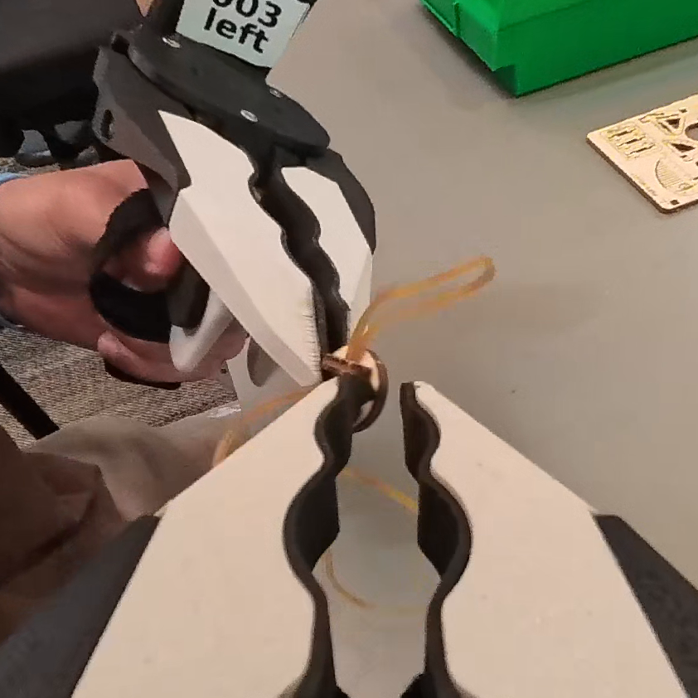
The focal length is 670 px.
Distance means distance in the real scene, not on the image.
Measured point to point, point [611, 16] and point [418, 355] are 11.3 inches apart.
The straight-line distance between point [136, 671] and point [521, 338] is 11.8 inches.
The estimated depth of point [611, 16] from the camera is 18.6 inches.
